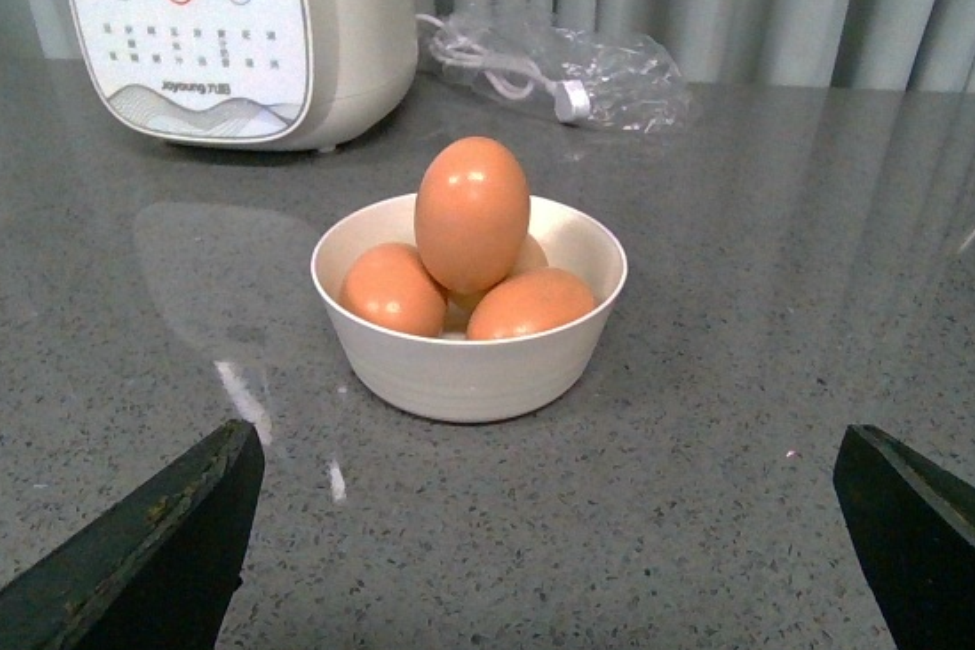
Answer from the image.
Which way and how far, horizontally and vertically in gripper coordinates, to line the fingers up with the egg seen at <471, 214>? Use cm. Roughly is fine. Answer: left by 1 cm; down by 4 cm
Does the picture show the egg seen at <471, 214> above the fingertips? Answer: yes
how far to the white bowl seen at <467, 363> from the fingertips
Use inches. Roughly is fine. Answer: 5 in
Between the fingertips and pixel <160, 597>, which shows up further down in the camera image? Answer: pixel <160, 597>
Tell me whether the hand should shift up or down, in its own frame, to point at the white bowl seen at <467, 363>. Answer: down
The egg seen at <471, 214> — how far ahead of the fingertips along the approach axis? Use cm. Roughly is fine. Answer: 16 cm
